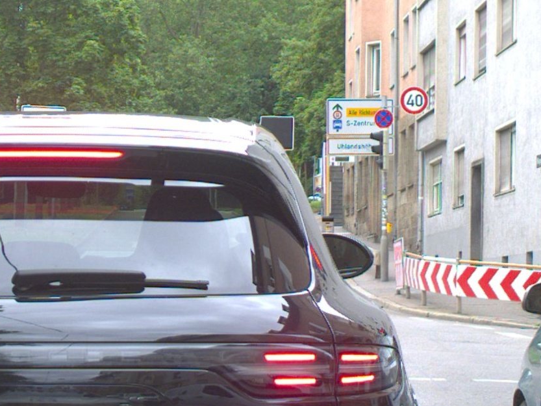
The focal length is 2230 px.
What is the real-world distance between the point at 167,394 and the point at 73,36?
56535mm

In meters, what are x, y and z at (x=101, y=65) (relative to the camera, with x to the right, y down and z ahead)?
(-4.64, -3.77, 61.08)

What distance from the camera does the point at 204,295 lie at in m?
4.94

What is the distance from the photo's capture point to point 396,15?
64827 millimetres

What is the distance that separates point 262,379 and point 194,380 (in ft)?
0.52

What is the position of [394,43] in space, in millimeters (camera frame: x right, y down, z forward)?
(3608, -4605, 65114)

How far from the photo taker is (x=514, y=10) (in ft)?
143

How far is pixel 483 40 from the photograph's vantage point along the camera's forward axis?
49219 mm

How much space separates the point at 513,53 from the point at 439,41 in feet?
34.6

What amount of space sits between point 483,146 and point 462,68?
318 centimetres

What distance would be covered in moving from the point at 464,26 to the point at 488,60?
417cm

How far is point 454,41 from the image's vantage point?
5048 cm

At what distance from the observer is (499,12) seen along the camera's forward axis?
46.3 metres

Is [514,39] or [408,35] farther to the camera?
[408,35]

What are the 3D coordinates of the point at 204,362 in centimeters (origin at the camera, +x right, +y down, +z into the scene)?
(-15, 35, 495)

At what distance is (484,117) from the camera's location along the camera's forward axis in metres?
47.8

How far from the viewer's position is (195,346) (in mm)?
4893

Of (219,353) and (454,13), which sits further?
(454,13)

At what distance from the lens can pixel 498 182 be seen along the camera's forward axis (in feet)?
151

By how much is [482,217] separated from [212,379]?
43.0 metres

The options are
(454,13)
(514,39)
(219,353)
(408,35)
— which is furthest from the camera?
(408,35)

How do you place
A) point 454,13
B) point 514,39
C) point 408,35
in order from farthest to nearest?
point 408,35 > point 454,13 > point 514,39
